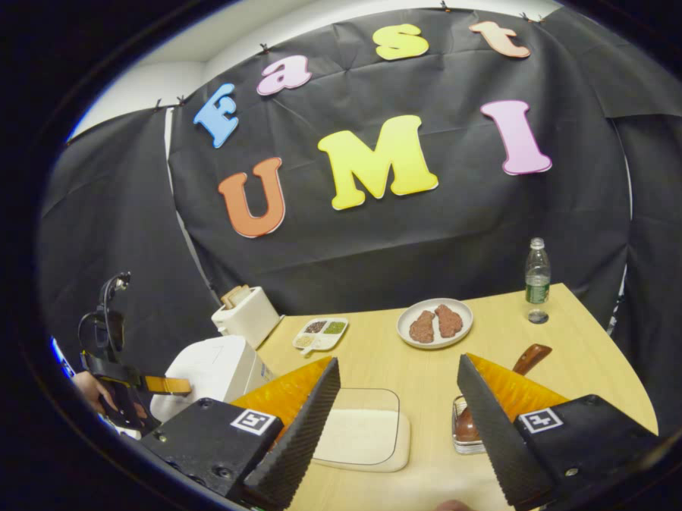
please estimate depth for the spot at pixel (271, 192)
0.855 m.
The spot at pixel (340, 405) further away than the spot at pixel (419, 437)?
Yes.
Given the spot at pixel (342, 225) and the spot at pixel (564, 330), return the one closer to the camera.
The spot at pixel (564, 330), by the look of it.
